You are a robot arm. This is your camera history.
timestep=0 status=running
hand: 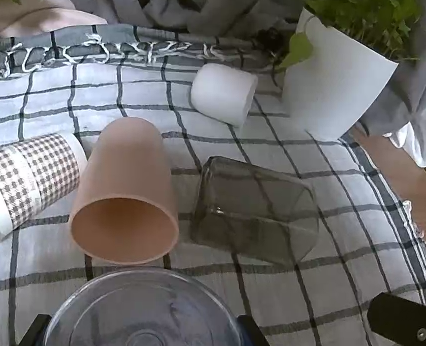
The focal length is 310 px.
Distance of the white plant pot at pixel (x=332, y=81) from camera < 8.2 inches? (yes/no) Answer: no
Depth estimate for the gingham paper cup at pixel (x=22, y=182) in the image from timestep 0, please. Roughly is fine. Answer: 7 inches
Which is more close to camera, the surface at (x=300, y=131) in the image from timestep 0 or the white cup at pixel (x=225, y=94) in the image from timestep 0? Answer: the white cup at pixel (x=225, y=94) in the image from timestep 0
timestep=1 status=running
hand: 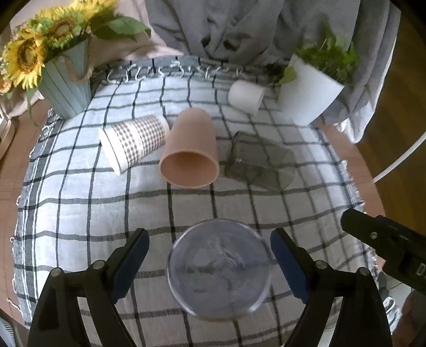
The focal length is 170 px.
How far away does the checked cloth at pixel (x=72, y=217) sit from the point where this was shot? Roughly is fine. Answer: 7 inches
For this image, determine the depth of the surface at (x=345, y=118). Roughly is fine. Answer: 15 inches
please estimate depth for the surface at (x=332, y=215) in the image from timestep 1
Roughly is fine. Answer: 10 inches
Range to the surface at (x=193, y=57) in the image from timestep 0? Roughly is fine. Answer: 18 inches
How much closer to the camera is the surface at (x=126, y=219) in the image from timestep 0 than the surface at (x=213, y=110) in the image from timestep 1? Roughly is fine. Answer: 4 inches
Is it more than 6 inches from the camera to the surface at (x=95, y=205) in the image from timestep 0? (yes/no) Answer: yes
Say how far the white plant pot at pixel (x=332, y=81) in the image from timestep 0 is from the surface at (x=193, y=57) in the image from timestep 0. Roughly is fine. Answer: 8 inches
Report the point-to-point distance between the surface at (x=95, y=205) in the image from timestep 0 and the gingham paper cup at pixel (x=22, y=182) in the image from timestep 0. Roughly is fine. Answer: 2 inches
